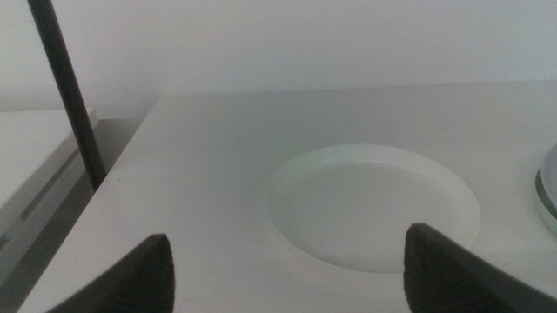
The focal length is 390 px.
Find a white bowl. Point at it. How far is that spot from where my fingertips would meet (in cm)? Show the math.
Where the fingertips would meet: pixel (291, 259), depth ≈ 11.9 cm
White bowl: pixel (372, 207), depth ≈ 37.7 cm
Ahead = object depth − fingertip depth = 37.7 − 11.9 = 25.8 cm
Right of the fingertips ≈ 8.7 cm
Down from the fingertips ≈ 1.8 cm
Distance = √(ahead² + right² + down²) = √(25.8² + 8.7² + 1.8²) = 27.3 cm
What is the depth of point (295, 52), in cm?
60.4
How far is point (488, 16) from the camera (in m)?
0.57
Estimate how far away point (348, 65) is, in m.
0.61
